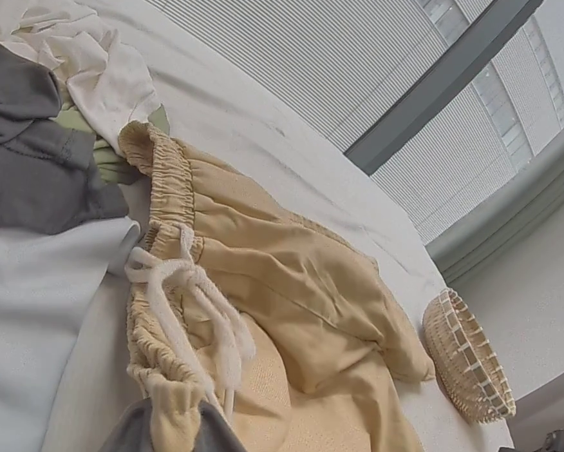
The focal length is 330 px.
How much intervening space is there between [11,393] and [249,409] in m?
0.11

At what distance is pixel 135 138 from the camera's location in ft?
0.75

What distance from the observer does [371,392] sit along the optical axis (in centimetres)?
24.5

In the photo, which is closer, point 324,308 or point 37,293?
point 37,293

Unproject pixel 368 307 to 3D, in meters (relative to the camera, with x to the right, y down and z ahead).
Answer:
(0.069, 0.062, 0.266)

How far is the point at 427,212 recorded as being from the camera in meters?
1.84

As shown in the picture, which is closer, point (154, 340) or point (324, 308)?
point (154, 340)

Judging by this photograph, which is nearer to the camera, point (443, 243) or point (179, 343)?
point (179, 343)

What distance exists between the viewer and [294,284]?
0.20 metres

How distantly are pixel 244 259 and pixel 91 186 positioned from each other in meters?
0.10

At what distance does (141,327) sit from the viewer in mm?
110

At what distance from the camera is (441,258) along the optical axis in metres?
1.87

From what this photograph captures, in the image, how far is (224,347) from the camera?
0.437ft

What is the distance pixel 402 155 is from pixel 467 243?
66.5 centimetres

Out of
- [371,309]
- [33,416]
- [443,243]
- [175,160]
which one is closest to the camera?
[33,416]

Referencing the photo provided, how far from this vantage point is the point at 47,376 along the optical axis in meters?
0.12

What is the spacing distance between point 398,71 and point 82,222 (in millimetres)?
1511

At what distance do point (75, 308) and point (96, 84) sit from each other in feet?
0.71

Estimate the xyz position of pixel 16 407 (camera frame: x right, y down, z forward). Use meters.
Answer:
(-0.102, 0.077, 0.095)

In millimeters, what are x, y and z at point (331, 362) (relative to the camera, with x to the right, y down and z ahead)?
(36, 89, 220)

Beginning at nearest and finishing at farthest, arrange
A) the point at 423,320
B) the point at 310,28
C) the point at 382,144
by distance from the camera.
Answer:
the point at 423,320 < the point at 310,28 < the point at 382,144

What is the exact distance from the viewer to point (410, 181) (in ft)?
5.52

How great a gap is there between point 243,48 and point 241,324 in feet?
4.13
